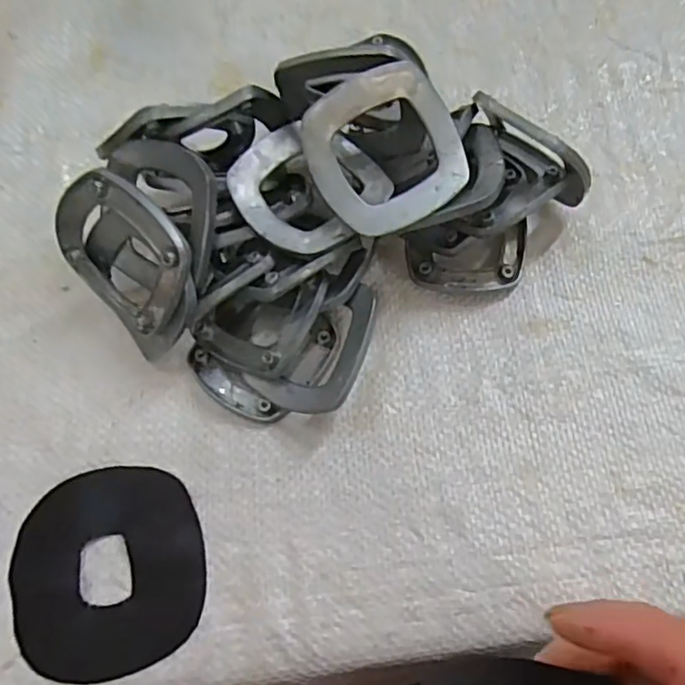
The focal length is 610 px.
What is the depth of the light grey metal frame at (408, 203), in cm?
24.2
